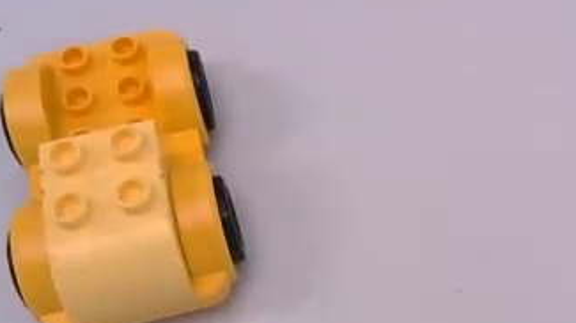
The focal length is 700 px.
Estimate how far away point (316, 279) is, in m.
0.213
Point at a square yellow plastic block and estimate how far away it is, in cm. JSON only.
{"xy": [121, 275], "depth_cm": 17.8}
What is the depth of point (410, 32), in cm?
25.7
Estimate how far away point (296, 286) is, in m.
0.211
